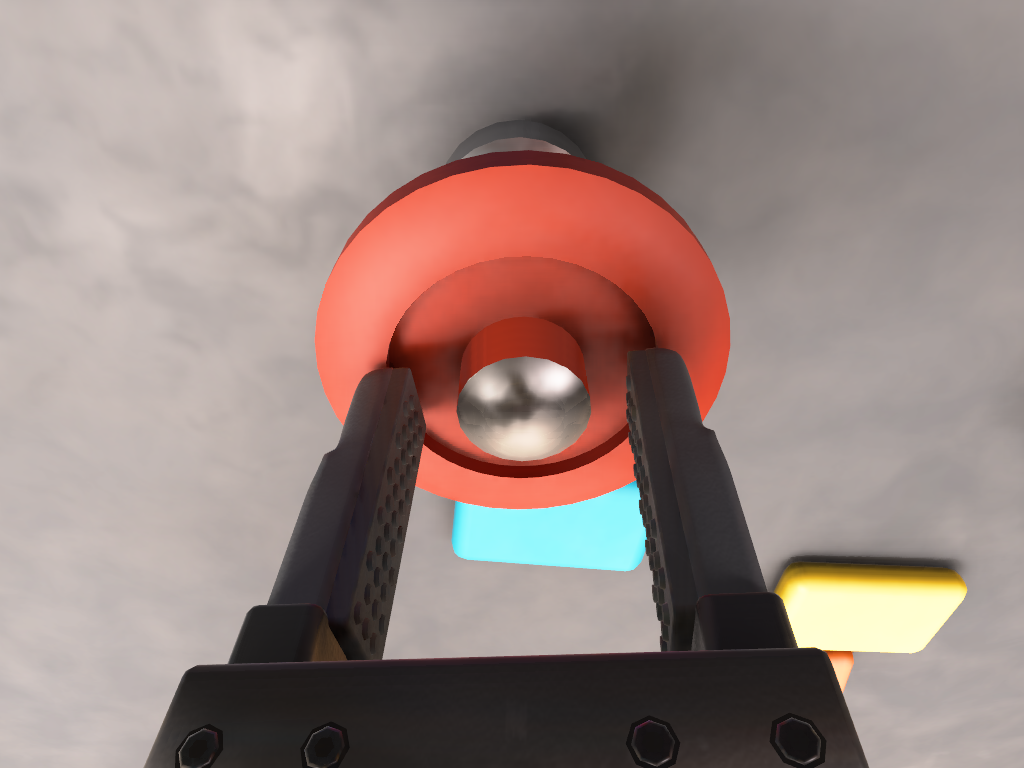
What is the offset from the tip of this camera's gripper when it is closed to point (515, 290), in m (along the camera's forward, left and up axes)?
(-0.006, 0.001, 0.019)

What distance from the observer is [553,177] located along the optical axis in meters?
0.110

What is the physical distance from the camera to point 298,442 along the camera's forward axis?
0.273 meters

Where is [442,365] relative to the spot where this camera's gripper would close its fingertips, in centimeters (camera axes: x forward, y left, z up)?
(0.4, 1.6, 0.5)

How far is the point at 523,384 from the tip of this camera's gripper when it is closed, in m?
0.014

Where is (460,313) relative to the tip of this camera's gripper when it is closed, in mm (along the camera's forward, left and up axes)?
(-3, 12, 15)

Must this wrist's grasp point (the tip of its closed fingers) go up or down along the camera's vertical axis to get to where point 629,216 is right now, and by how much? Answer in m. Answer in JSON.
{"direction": "up", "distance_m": 0.031}

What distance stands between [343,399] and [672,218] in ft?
0.248

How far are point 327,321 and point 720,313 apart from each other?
7.7cm

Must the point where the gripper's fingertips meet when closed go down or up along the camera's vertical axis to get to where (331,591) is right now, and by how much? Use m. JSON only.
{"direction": "down", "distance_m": 0.028}

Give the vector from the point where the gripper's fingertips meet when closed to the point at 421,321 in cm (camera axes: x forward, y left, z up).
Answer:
(-0.2, 2.0, 1.4)

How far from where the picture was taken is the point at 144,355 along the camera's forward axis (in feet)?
0.807

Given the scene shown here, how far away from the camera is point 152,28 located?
0.590 ft

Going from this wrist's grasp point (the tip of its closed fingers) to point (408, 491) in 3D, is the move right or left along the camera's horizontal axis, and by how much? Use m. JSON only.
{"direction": "left", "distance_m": 0.021}

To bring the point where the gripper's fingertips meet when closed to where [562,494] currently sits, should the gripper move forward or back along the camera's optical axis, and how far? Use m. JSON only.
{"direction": "forward", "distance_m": 0.022}

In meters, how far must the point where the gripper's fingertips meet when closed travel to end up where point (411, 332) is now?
0.025

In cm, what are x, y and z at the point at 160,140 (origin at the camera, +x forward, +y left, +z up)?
(19.8, 10.8, 7.5)

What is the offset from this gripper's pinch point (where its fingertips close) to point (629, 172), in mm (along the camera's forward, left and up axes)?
(74, -36, 69)

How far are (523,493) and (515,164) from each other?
76mm

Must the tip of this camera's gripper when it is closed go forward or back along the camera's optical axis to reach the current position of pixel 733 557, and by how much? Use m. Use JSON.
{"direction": "back", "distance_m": 0.046}
